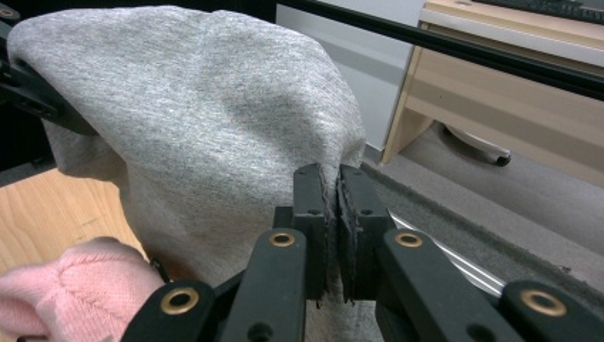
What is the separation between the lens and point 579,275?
1.116 m

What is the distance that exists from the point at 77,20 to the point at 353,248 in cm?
15.6

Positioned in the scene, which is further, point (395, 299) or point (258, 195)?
point (258, 195)

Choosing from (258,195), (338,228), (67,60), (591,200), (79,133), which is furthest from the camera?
(591,200)

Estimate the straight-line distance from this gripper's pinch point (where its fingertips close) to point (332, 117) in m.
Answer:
0.026

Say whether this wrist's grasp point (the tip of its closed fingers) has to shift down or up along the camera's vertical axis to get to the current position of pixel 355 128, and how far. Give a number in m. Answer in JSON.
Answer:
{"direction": "up", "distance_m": 0.024}

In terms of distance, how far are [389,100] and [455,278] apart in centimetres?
139.6

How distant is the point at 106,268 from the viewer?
0.151 meters

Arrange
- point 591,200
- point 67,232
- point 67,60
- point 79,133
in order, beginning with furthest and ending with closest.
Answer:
point 591,200, point 67,232, point 79,133, point 67,60

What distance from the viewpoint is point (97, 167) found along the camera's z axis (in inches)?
7.44

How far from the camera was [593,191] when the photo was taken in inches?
58.63

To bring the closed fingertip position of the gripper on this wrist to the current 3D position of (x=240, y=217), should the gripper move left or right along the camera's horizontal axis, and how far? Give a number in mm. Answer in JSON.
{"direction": "left", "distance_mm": 34}

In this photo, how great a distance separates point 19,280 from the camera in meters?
0.148

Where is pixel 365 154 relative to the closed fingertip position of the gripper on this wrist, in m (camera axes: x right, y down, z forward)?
(0.320, -0.089, 1.479)

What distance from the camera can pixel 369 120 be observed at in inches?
58.39

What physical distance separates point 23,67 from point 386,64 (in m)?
1.317

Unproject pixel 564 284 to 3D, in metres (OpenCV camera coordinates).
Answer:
(0.929, 0.401, 1.084)

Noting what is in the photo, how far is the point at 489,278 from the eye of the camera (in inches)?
42.35

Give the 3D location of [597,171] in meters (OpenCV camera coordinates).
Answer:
(0.963, 0.003, 1.000)

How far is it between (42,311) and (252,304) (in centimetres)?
15.4

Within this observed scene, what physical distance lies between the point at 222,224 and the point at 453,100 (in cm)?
128.1

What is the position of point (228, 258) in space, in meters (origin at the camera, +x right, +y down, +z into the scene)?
(-0.038, 0.046, 0.163)

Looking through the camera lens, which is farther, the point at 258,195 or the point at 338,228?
the point at 258,195

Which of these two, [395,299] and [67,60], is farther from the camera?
[67,60]

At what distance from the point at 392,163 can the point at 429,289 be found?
5.147 feet

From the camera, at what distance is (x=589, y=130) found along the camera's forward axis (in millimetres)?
971

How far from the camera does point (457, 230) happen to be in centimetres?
123.9
